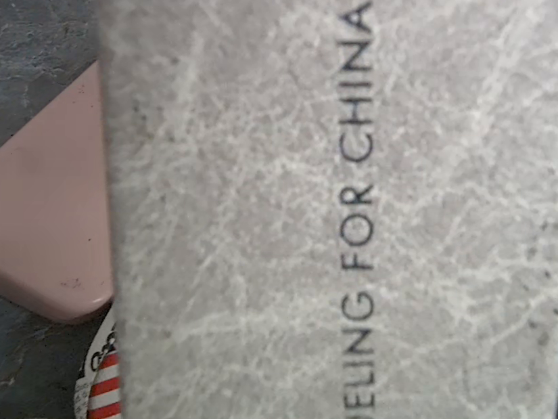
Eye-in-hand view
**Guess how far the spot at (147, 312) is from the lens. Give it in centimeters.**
Approximately 6.7 cm.

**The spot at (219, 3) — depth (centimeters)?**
Approximately 5.4 cm.

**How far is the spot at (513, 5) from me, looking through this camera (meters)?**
Approximately 0.050 m.

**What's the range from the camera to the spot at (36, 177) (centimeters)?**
Approximately 20.5 cm.

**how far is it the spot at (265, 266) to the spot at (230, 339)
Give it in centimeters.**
Approximately 1.1 cm.

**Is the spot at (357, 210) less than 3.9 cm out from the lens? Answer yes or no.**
No.

